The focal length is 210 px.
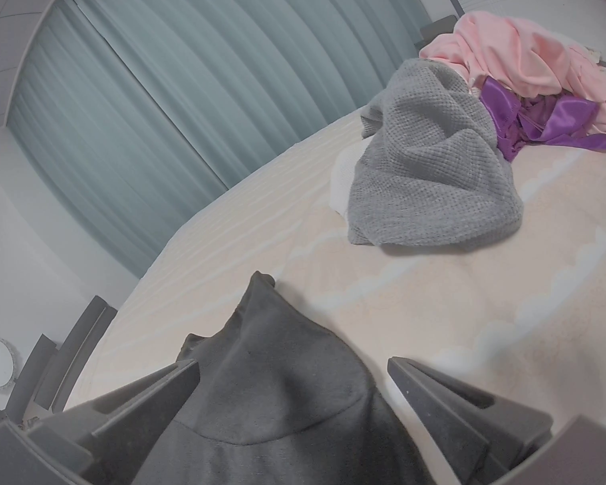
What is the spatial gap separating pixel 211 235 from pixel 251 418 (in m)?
0.479

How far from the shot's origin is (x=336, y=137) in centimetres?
55.8

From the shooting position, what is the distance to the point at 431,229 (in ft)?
0.390

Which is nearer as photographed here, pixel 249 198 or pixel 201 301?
pixel 201 301

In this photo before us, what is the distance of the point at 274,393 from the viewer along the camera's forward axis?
0.099 metres

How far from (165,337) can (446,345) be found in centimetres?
33.8

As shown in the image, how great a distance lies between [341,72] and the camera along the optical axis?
1.002 m

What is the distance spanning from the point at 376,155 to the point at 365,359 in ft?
0.513

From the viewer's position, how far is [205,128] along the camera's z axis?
44.78 inches

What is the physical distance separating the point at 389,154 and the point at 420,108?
1.65 inches

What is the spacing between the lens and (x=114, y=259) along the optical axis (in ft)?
5.535

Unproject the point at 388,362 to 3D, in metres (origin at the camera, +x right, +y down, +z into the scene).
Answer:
(0.044, 0.059, 0.091)

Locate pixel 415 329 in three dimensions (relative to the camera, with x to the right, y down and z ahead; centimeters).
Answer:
(6.5, 4.8, 10.5)

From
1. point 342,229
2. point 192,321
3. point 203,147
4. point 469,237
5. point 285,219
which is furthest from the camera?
point 203,147

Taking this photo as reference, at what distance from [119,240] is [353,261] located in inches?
88.65

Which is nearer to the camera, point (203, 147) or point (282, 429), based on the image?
point (282, 429)

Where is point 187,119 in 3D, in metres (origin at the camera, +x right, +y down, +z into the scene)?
(-0.707, -0.788, 1.091)

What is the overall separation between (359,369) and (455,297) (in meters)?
0.071

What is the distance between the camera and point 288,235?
27.2cm

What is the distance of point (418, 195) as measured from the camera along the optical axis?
5.36 inches

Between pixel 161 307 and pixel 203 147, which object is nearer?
pixel 161 307

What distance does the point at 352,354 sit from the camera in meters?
0.100

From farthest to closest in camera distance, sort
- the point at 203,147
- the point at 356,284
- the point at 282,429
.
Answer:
1. the point at 203,147
2. the point at 356,284
3. the point at 282,429
